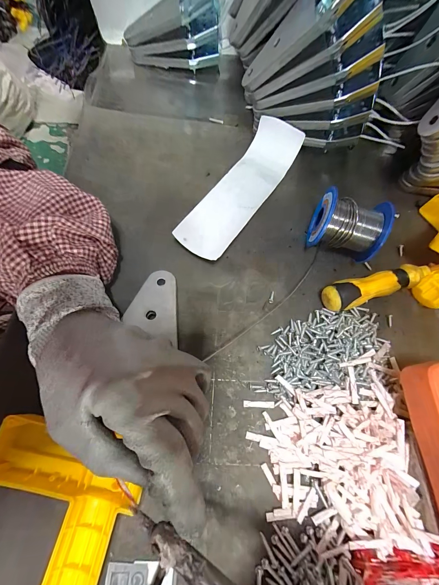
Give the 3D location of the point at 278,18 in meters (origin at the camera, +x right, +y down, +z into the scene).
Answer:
(0.068, -0.318, 0.282)

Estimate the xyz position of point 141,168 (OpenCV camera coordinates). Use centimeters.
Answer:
(-9.9, -15.8, 30.9)

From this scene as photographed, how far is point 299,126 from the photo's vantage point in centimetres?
31.1

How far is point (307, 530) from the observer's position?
0.193m

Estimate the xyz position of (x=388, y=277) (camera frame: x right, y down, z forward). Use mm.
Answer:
(174, -15, 251)

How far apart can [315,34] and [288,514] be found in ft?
1.373

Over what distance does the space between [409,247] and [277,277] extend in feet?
0.586

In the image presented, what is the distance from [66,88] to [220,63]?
4.702ft

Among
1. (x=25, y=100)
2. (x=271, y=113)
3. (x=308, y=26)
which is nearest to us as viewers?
(x=308, y=26)

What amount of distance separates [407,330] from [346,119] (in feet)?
0.844

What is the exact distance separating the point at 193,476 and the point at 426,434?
0.177m

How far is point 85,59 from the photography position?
0.423 meters

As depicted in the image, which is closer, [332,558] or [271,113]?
[332,558]

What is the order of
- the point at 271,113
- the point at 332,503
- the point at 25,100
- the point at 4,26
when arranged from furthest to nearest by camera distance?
the point at 4,26
the point at 25,100
the point at 271,113
the point at 332,503

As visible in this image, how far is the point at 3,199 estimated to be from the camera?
0.204 meters

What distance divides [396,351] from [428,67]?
0.961 feet

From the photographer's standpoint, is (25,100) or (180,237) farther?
(25,100)

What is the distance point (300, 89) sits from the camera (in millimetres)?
275

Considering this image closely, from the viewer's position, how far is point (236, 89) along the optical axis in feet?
1.277

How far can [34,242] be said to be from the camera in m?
0.188

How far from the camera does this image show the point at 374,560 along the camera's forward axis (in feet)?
0.601

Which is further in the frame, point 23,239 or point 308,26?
point 308,26

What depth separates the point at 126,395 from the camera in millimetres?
124
